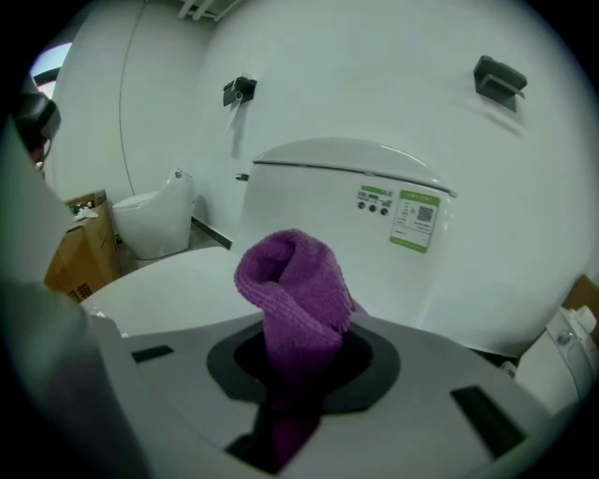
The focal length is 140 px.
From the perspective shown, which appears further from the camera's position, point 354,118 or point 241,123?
point 241,123

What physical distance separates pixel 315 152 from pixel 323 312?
0.233 m

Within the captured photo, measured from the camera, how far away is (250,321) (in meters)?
0.077

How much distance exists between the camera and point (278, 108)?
498mm

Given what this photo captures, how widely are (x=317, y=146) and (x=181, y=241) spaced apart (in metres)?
1.160

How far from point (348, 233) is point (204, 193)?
1.268 m

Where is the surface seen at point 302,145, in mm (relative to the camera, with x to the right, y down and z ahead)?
(-1, -163, 221)

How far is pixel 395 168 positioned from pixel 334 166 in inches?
3.46

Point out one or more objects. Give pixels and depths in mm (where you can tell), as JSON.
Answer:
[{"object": "cistern", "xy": [356, 225], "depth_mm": 197}, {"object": "lid", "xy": [169, 282]}, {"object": "purple cloth", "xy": [292, 300], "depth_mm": 65}]

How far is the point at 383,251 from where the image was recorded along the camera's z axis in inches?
7.04

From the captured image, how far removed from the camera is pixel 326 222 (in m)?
0.219

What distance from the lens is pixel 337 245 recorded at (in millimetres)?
213

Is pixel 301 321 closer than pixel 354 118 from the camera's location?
Yes

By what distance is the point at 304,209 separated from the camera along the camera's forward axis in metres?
0.233

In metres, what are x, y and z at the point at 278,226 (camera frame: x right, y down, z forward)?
(-0.046, -0.023, 0.260)

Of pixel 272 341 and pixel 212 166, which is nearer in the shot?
pixel 272 341

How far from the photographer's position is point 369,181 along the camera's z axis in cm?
17.9

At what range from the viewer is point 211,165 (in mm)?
855
